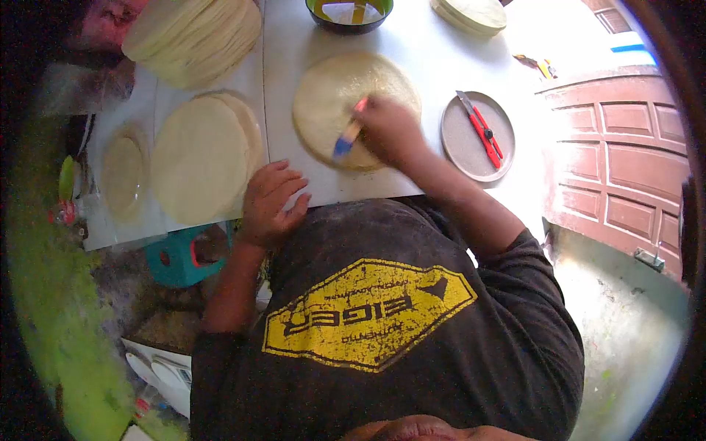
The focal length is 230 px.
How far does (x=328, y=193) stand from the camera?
0.403 metres

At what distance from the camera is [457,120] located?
0.371 meters

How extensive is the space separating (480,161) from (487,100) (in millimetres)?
146

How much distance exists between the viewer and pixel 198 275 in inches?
12.89

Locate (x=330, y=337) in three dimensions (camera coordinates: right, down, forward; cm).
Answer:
(-2.2, 10.2, 20.3)

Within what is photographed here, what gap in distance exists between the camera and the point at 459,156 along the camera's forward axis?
0.388m

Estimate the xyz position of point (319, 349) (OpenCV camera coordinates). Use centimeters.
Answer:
(-3.2, 10.9, 19.0)

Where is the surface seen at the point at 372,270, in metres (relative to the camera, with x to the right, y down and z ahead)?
(0.022, 0.043, 0.253)

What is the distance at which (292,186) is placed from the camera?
309mm

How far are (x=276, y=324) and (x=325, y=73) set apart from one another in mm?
424

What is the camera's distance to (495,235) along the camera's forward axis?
269mm

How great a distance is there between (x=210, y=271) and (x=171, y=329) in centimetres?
22.9

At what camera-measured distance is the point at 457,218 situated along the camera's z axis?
11.76 inches

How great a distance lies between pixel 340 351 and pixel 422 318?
0.085 metres

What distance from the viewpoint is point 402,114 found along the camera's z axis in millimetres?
283

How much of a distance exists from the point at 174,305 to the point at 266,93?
463mm

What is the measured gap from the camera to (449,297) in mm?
210
